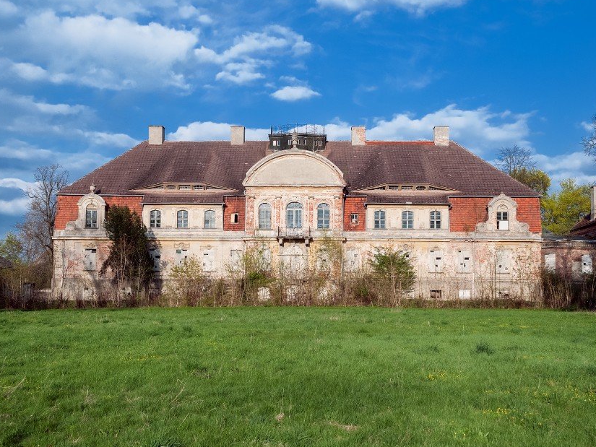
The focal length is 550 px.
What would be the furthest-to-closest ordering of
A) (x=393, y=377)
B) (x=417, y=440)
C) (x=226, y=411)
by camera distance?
(x=393, y=377) → (x=226, y=411) → (x=417, y=440)

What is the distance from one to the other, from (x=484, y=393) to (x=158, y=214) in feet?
119

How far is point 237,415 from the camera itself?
6882mm

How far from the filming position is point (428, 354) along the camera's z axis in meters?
11.6

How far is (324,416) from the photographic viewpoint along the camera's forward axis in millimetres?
6889

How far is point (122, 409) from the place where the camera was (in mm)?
7180

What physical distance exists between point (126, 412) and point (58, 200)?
38.4 meters

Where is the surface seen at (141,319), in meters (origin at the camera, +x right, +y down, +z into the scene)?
(-5.77, 3.54, 20.11)

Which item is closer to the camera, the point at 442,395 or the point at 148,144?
the point at 442,395

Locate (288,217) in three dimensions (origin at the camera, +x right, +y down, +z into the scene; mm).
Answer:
(-699, -426, 40672)

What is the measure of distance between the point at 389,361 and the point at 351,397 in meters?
2.93

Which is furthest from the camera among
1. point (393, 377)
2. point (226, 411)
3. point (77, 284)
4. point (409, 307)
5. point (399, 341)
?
point (77, 284)

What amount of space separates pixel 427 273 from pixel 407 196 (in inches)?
232

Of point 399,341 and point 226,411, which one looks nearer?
point 226,411

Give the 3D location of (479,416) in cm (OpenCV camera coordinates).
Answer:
(228, 243, 683)

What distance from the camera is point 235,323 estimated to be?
1824 cm

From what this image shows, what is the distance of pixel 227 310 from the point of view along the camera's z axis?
25.3 m

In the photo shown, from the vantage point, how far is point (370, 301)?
29170 millimetres

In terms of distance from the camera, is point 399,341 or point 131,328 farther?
point 131,328

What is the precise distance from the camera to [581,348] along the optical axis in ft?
41.4

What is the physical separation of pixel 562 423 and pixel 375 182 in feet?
119

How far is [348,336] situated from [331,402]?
23.6 feet

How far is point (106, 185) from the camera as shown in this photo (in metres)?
42.5
